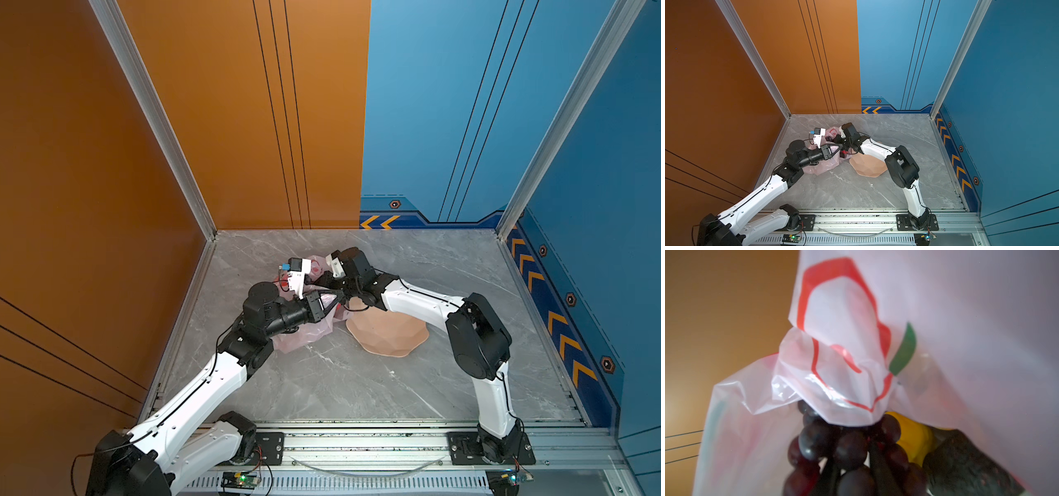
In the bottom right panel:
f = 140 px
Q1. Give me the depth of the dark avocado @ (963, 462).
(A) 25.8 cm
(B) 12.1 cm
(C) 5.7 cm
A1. (B) 12.1 cm

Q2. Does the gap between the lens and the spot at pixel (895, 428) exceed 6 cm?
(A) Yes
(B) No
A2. (A) Yes

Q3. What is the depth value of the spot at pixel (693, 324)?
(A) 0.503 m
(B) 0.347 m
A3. (B) 0.347 m

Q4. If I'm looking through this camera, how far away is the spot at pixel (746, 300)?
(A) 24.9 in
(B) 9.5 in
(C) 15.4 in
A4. (C) 15.4 in

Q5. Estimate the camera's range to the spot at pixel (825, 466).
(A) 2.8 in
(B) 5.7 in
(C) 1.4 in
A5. (A) 2.8 in

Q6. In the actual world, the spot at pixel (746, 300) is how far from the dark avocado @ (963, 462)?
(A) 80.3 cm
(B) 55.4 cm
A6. (B) 55.4 cm

